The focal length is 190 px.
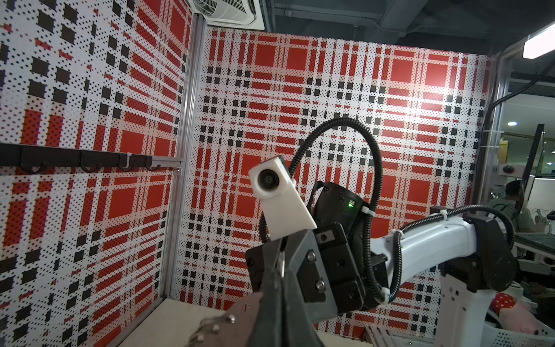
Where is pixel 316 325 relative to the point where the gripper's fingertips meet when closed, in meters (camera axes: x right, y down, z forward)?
(0.126, 0.468, 0.612)

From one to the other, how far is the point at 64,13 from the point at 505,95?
1111 millimetres

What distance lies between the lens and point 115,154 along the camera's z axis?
42.8cm

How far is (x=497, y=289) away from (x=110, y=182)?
78.6 cm

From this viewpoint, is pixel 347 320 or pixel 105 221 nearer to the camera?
pixel 105 221

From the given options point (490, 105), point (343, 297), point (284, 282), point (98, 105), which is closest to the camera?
point (284, 282)

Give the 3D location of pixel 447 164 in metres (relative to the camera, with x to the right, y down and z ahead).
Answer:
(0.566, -0.021, 0.665)

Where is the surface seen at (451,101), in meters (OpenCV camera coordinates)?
(0.574, -0.222, 0.659)

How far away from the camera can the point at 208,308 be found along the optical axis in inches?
26.06

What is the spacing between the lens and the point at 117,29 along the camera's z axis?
0.427 m

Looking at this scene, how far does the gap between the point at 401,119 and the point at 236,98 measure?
58.4cm

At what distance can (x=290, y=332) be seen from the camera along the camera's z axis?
6.0 centimetres

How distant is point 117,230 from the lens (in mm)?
517

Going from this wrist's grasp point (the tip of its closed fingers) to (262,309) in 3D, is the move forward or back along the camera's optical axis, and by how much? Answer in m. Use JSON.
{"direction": "back", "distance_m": 0.025}

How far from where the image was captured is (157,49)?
1.797 feet

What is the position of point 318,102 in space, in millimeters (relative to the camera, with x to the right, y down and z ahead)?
(129, -227, 688)

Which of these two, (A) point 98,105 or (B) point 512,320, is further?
(B) point 512,320

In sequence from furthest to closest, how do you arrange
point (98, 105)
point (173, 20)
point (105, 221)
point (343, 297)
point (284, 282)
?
point (173, 20), point (105, 221), point (98, 105), point (343, 297), point (284, 282)

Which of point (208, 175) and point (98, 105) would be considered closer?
point (98, 105)

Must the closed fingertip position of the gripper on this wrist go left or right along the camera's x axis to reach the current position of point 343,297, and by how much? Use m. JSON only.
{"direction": "right", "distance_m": 0.053}

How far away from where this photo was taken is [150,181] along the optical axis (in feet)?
1.963

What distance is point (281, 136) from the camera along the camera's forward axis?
70.2cm

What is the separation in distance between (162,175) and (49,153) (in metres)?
0.333

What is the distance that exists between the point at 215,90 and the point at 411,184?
0.761m

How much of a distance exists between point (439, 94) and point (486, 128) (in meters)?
0.179

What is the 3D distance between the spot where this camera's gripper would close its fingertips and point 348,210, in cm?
17.6

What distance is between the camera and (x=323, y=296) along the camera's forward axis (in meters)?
0.150
